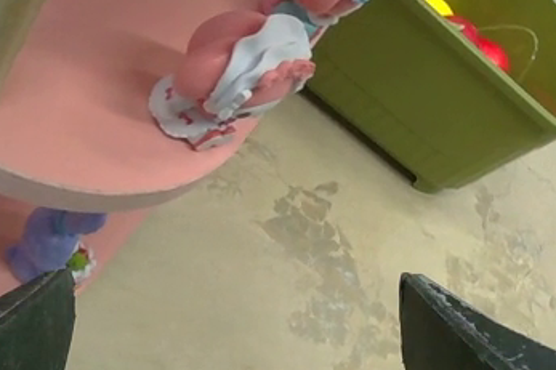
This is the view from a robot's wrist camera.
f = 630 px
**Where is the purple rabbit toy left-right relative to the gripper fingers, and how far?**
Left 10.2 cm

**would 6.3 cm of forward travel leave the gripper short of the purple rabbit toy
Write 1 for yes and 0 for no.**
1

